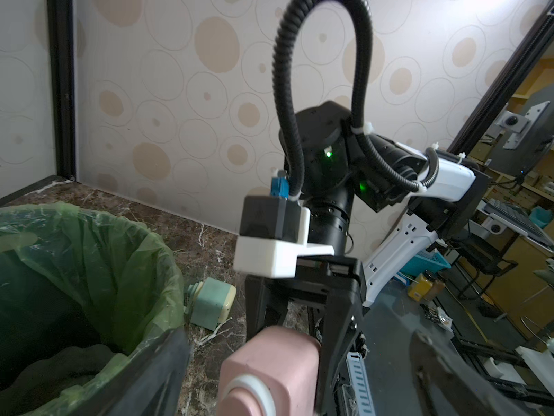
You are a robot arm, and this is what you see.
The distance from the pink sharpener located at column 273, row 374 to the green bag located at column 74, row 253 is 27 centimeters.
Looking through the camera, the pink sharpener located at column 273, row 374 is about 14 centimeters away.
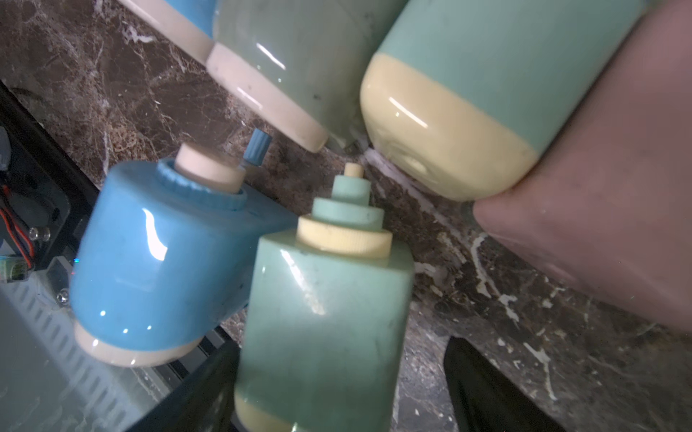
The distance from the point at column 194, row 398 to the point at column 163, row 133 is 18 centimeters.
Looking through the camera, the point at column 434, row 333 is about 14 centimeters away.
